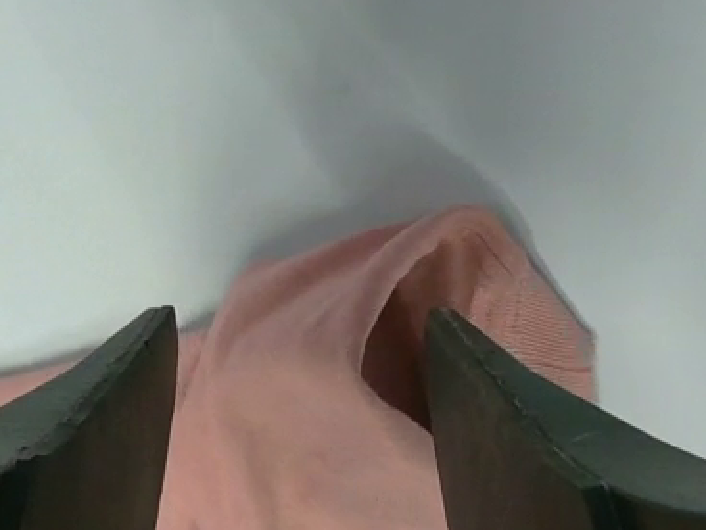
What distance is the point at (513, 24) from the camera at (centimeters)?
18.6 centimeters
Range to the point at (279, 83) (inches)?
8.4 inches
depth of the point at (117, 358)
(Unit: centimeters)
11.2 centimeters
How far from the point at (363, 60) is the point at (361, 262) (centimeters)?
5.5 centimeters
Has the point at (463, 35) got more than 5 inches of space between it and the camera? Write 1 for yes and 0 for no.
1
